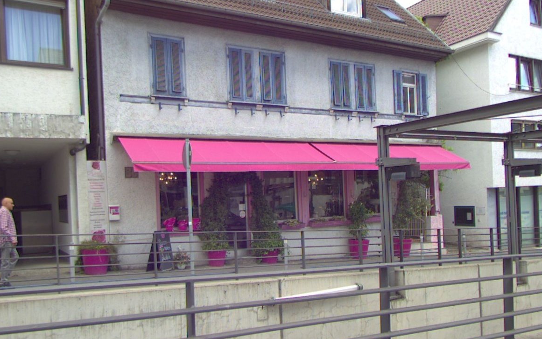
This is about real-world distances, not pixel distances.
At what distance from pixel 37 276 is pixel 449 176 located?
17.5 meters

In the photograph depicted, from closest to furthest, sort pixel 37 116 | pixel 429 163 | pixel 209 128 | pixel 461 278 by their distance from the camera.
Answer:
1. pixel 461 278
2. pixel 37 116
3. pixel 209 128
4. pixel 429 163

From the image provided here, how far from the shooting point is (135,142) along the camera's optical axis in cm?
1112

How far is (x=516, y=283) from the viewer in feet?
26.2

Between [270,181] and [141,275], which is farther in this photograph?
[270,181]

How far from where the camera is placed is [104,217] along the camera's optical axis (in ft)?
36.9

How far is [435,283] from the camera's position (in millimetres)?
6918

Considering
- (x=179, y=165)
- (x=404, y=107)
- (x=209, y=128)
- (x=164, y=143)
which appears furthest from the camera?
(x=404, y=107)

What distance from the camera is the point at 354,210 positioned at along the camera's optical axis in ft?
49.7

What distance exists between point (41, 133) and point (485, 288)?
8.98m

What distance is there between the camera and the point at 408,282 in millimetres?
6532

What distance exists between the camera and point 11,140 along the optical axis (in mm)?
10397

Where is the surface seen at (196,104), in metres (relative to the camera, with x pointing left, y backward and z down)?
(2.08, -12.75, -1.73)

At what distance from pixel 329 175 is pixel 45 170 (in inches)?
432

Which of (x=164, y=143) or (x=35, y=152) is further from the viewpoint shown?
(x=35, y=152)

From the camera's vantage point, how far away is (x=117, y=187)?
11.4m

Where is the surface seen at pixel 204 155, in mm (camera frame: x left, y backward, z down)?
(1680, -11476, -344)

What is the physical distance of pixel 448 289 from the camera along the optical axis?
702cm

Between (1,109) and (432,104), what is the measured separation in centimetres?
1799

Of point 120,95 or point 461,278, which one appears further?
point 120,95

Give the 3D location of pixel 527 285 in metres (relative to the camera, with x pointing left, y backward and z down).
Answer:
(-4.39, -8.15, 1.93)

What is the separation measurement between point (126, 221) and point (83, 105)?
3967 millimetres

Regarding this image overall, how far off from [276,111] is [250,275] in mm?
5579
